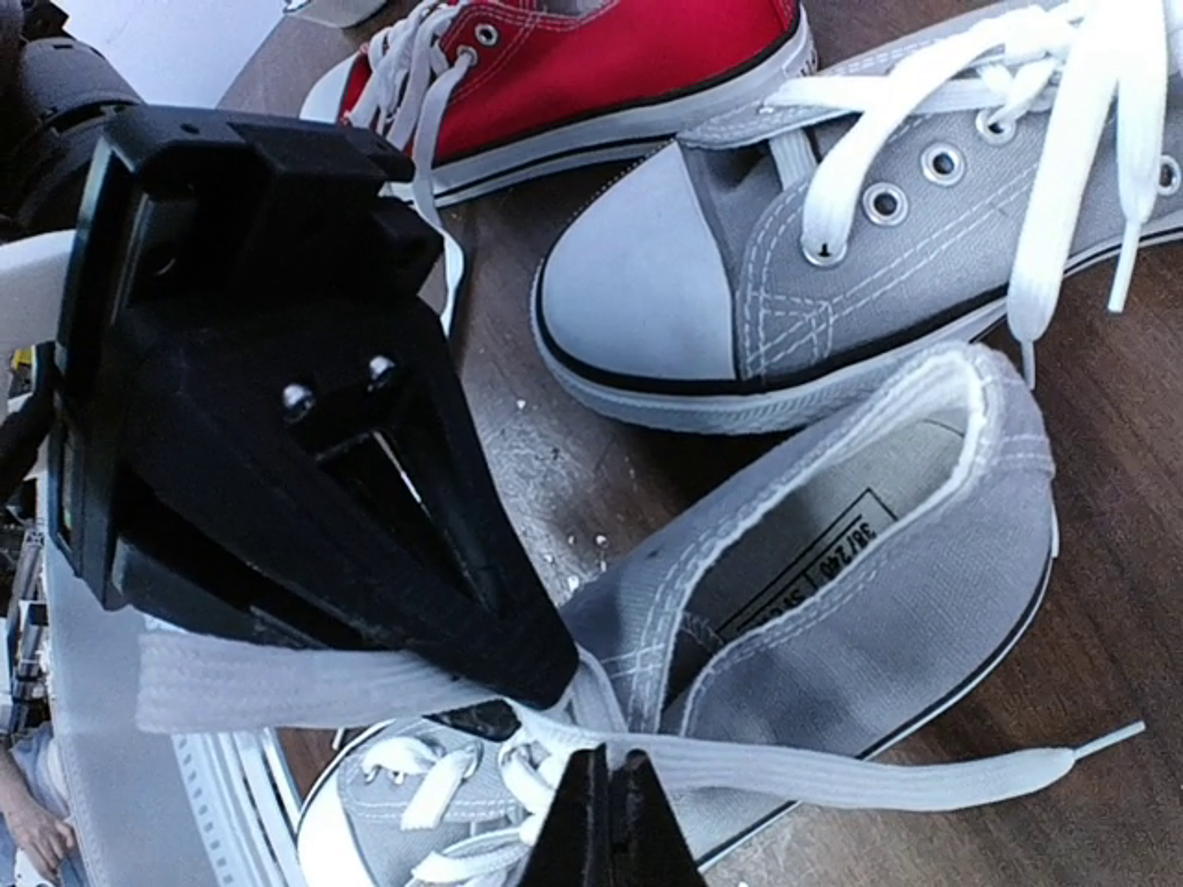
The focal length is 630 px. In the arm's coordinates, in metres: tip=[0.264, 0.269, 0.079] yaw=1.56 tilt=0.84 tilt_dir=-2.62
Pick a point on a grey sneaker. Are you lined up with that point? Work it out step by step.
Grey sneaker: pixel (910, 198)
Where the gripper would land, going straight down: (740, 712)
Offset right in the image ~ 0.060 m
Offset up in the image ~ 0.105 m
Image right, in the arm's axes = (cos(yaw), sin(yaw)) = (cos(1.56), sin(1.56)) = (0.011, 1.000)
Image up, in the arm's axes = (-sin(yaw), cos(yaw)) = (-1.000, 0.011)
Move = offset right * image right + offset up * image up = 0.060 * (0.011, 1.000) + 0.105 * (-1.000, 0.011) = (-0.104, 0.061) m
Goal = tip + move = (0.264, 0.269) + (-0.104, 0.061) = (0.160, 0.330) m
Length of the move = sqrt((-0.104)**2 + 0.061**2) = 0.121 m
Lined up (within 0.02 m)? 0.121 >= 0.02, so no
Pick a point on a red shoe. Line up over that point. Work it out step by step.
Red shoe: pixel (503, 93)
Where the gripper would land, going straight down: (740, 712)
Offset right in the image ~ -0.053 m
Offset up in the image ~ 0.197 m
Image right, in the arm's axes = (cos(yaw), sin(yaw)) = (cos(1.56), sin(1.56)) = (0.011, 1.000)
Image up, in the arm's axes = (-sin(yaw), cos(yaw)) = (-1.000, 0.011)
Move = offset right * image right + offset up * image up = -0.053 * (0.011, 1.000) + 0.197 * (-1.000, 0.011) = (-0.198, -0.051) m
Goal = tip + move = (0.264, 0.269) + (-0.198, -0.051) = (0.066, 0.218) m
Length of the move = sqrt((-0.198)**2 + (-0.051)**2) = 0.204 m
Already lined up (within 0.02 m)? 0.204 >= 0.02, so no
